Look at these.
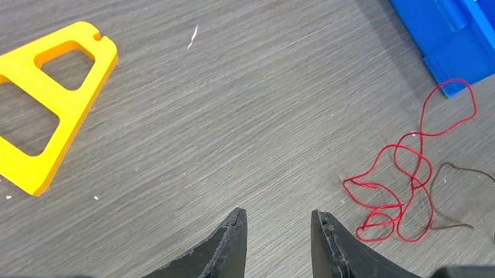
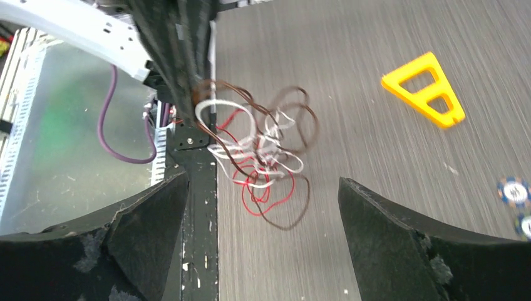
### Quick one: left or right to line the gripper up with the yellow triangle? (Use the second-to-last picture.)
left

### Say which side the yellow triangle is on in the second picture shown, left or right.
right

